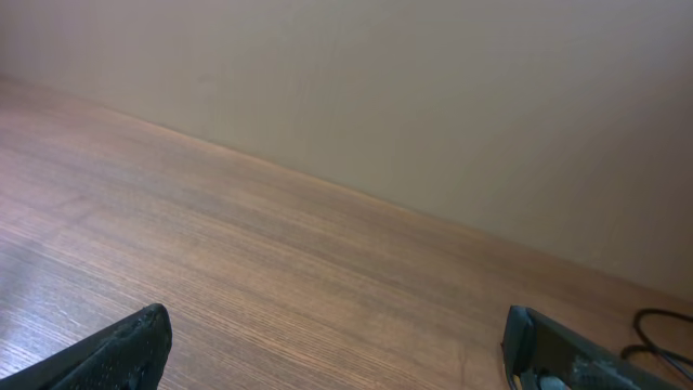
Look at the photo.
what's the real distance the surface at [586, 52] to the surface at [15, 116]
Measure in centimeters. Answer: 91.2
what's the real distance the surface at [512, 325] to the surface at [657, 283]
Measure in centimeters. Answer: 68.6
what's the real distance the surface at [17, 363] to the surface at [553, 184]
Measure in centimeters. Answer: 66.7
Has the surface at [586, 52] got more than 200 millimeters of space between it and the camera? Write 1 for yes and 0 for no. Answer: 1
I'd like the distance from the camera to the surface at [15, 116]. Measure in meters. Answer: 0.594
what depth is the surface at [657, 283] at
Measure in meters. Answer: 0.575
